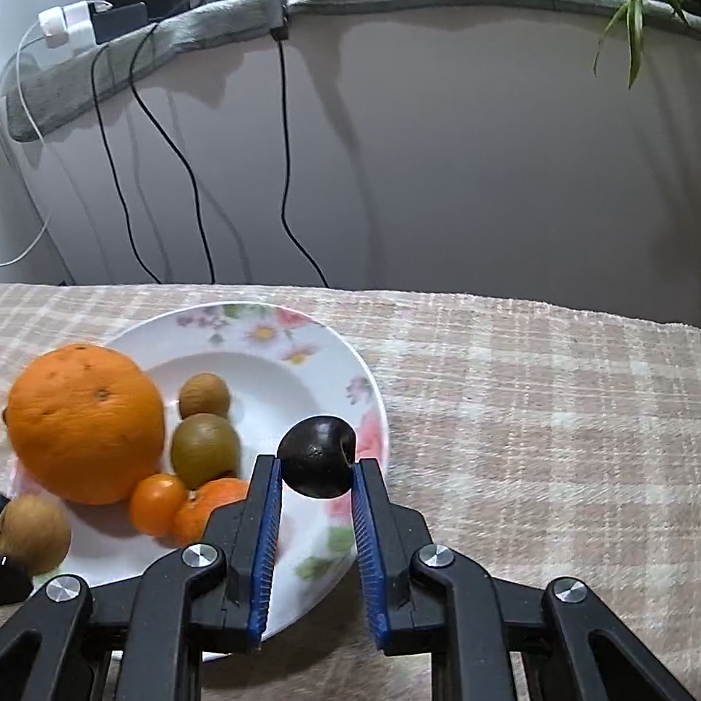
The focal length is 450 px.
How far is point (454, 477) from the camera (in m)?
0.180
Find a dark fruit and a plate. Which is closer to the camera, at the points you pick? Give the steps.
Dark fruit: at (317, 451), depth ≈ 11.9 cm
Plate: at (285, 366), depth ≈ 21.2 cm
Depths: 11.9 < 21.2
Answer: dark fruit
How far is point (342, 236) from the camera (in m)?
0.462
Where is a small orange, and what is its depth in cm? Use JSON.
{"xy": [161, 493], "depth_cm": 16.4}
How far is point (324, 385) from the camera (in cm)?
19.6
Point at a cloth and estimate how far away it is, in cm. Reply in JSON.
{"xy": [631, 457], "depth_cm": 16.3}
